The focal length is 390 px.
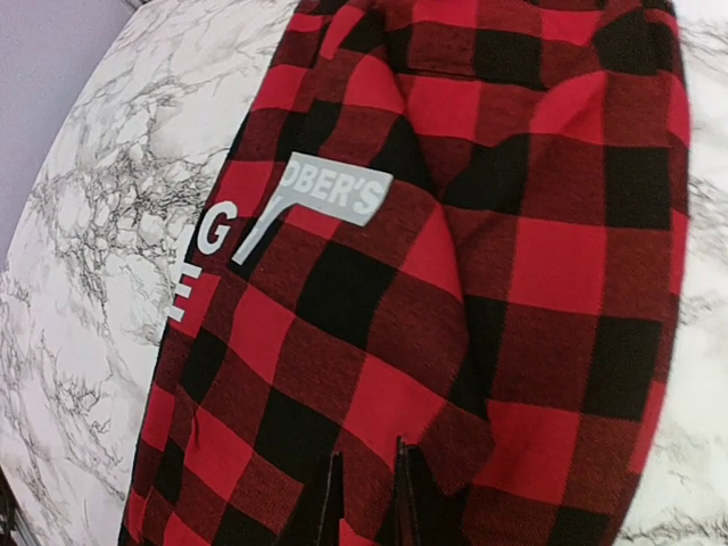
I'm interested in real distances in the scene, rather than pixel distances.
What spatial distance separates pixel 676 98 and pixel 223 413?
27.9cm

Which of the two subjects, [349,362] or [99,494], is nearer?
[349,362]

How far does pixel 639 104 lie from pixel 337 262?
6.37 inches

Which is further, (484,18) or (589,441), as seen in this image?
(484,18)

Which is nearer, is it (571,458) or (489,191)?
(571,458)

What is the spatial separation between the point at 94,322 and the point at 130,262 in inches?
2.54

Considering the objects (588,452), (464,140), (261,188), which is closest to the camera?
(588,452)

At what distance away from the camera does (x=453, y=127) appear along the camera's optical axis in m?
0.188

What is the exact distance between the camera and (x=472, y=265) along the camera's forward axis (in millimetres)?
159

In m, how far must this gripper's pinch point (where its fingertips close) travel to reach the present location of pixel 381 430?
0.053

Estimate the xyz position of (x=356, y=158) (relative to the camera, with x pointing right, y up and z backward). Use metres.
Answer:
(0.001, 0.054, -0.184)

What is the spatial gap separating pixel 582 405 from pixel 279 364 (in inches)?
5.13

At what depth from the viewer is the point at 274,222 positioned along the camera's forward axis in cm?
20.3

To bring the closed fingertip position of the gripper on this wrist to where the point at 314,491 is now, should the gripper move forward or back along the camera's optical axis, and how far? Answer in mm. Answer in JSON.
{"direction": "back", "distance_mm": 21}

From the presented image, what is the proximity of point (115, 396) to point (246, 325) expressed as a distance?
15.3 centimetres

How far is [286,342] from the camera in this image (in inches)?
6.76

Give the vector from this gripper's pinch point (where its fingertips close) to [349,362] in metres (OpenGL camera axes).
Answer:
(-0.003, 0.015, -0.063)

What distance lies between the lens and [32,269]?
1.207 ft

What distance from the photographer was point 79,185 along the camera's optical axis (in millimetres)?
361

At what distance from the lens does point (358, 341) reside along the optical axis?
155 mm

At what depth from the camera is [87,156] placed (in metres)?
0.375

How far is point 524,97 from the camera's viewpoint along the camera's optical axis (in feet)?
0.583

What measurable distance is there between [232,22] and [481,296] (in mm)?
358

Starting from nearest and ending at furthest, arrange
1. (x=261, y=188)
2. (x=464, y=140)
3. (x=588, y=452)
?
(x=588, y=452) < (x=464, y=140) < (x=261, y=188)

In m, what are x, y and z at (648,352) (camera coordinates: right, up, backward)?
(0.115, -0.032, -0.121)

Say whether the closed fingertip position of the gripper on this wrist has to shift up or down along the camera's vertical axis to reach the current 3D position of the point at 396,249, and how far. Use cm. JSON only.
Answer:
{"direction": "up", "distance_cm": 6.0}

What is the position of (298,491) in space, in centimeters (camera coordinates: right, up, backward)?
(-2.6, -10.3, -16.2)
